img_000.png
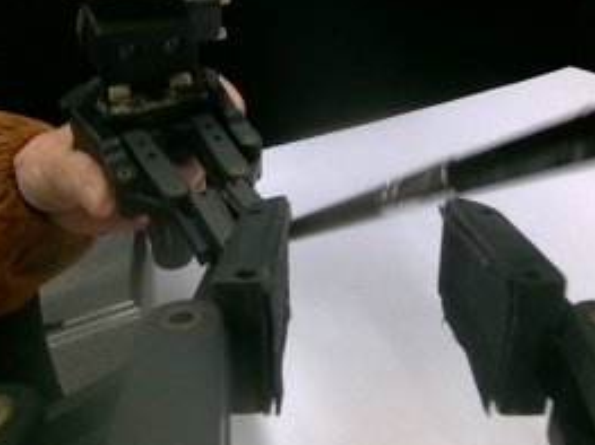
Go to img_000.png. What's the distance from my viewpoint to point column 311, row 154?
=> ~49.7 cm
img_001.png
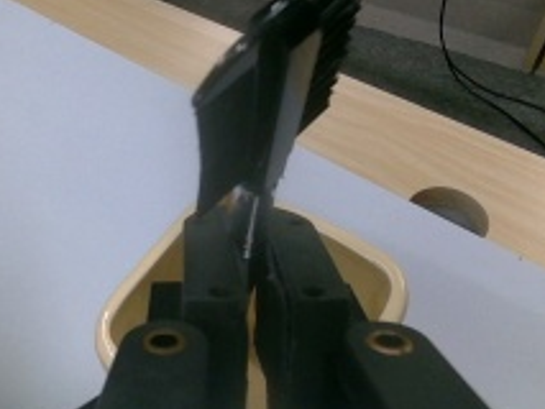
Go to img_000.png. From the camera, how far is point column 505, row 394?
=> ~7.6 cm
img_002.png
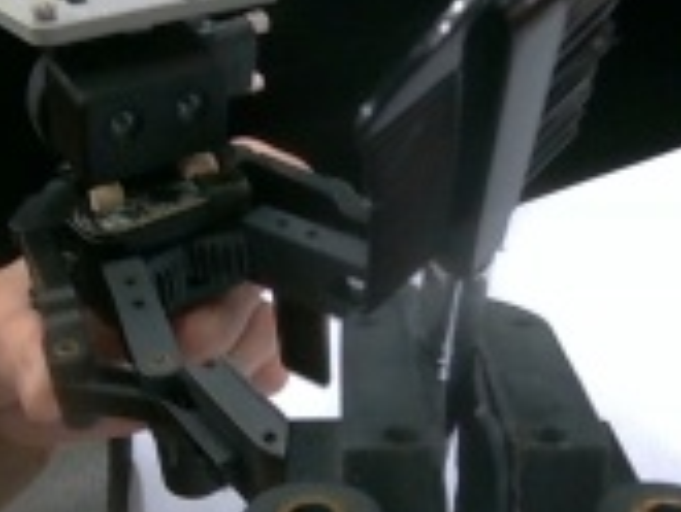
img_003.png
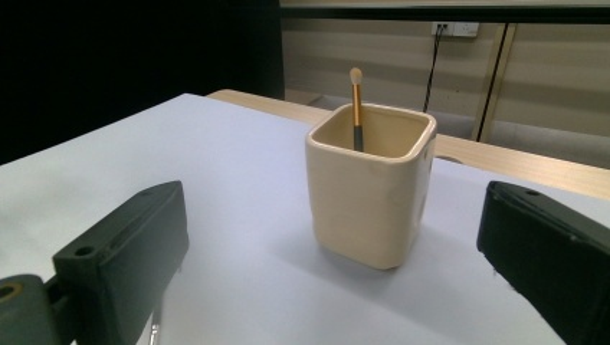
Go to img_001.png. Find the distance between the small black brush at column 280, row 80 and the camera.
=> ~8.3 cm
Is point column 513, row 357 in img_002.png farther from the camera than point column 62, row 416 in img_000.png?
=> yes
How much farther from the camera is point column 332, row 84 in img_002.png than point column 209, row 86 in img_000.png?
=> 70.2 cm
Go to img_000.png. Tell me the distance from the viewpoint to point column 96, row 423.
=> ~6.5 cm
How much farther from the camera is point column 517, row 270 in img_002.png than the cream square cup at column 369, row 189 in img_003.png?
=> 27.4 cm
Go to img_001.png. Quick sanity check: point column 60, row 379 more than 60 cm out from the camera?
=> no
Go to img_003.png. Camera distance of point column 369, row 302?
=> ~23.4 cm
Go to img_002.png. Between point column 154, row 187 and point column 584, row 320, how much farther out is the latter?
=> ~16.9 cm
